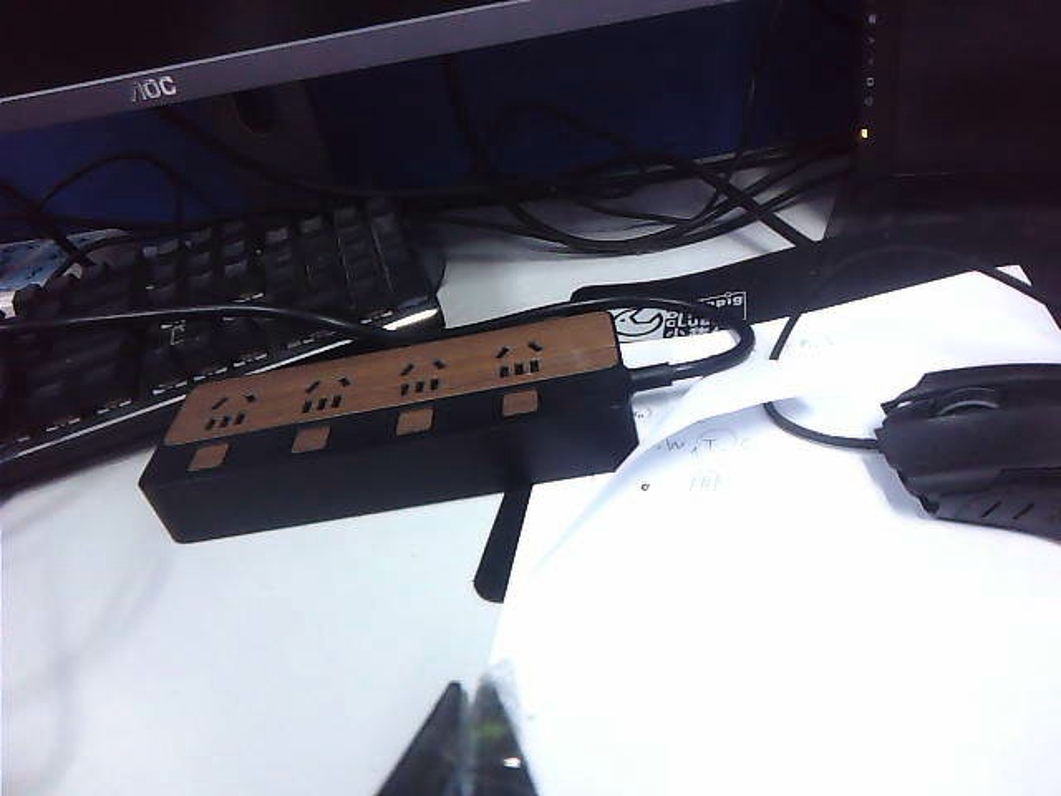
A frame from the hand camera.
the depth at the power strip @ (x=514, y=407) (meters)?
0.290
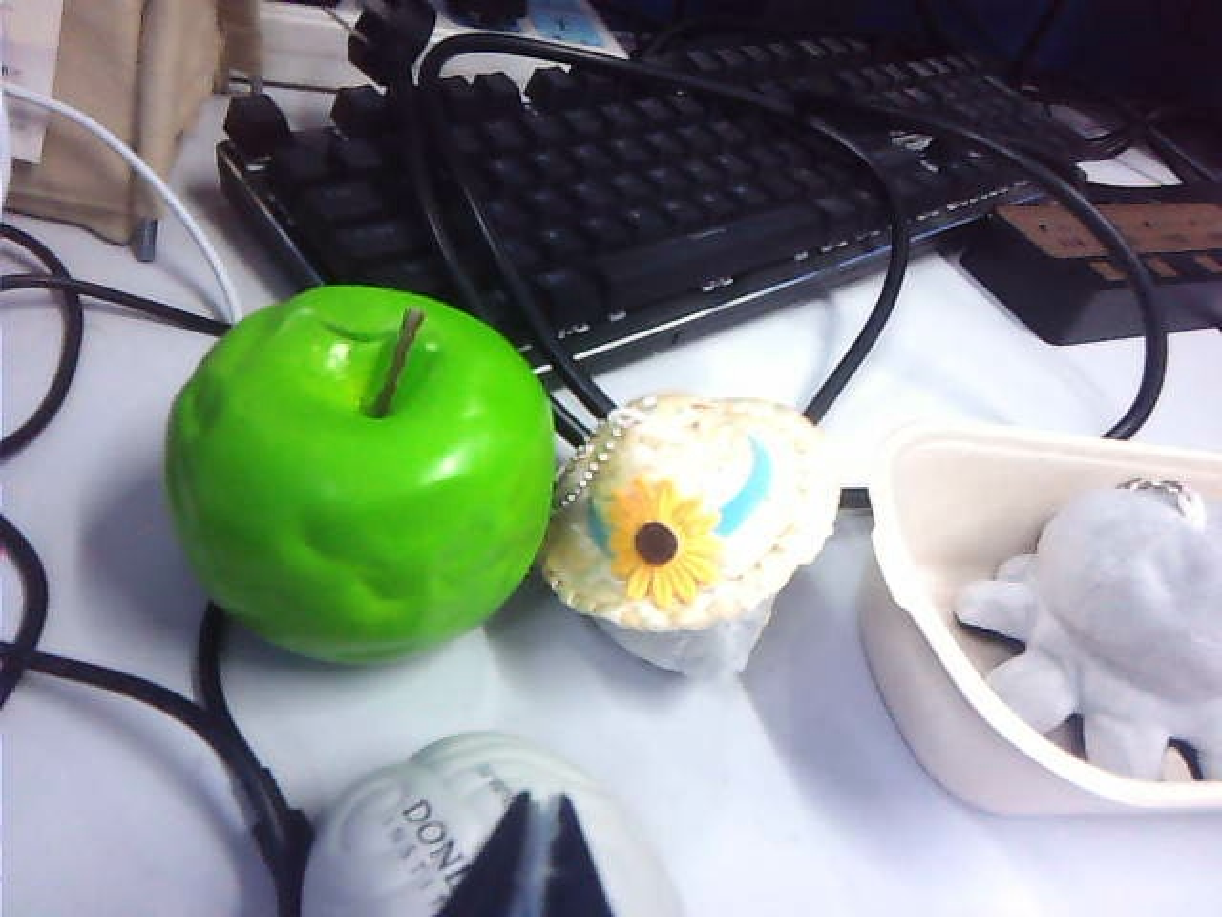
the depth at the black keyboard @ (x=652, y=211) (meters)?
0.321
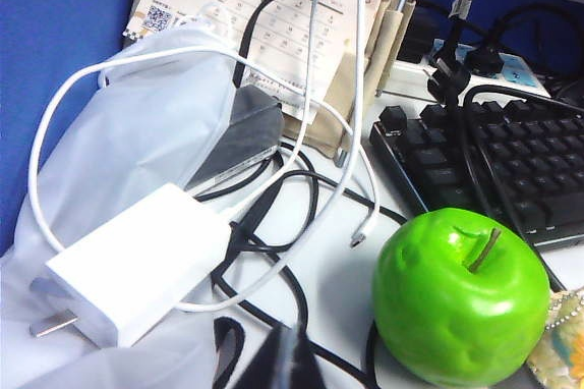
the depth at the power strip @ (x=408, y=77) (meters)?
0.456
